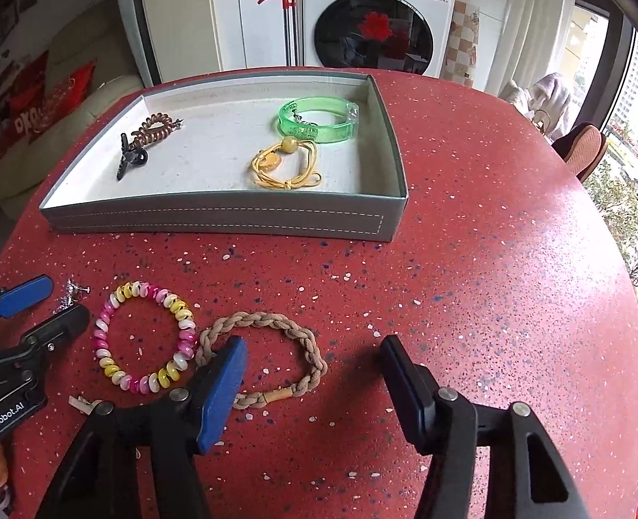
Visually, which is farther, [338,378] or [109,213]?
[109,213]

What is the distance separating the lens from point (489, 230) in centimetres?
17.0

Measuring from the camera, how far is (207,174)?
0.189 m

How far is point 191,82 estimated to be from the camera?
0.817 ft

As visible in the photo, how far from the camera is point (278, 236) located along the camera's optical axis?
0.161 meters

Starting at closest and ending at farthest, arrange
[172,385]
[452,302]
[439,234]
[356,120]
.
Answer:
[172,385]
[452,302]
[439,234]
[356,120]

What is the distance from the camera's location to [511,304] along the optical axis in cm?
13.7

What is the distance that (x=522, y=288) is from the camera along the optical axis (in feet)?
0.470

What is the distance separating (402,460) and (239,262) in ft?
0.442

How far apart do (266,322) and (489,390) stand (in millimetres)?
122

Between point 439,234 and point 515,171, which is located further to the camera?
point 515,171

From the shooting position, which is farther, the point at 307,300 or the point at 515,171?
the point at 515,171

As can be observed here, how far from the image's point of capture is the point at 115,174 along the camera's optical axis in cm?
20.2

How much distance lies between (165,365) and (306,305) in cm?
8.1

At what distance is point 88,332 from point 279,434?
0.442ft

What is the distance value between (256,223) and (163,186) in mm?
100

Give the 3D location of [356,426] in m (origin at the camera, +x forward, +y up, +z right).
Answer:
(0.104, -0.074, 0.017)

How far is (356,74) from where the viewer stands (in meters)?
0.245

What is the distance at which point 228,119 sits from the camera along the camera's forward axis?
0.241m

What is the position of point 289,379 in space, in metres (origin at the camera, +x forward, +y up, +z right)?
(0.116, -0.055, -0.013)

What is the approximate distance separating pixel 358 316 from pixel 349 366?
0.026m

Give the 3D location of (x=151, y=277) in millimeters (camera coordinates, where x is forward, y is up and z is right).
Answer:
(143, -10, -103)

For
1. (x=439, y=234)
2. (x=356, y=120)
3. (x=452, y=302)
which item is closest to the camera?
(x=452, y=302)
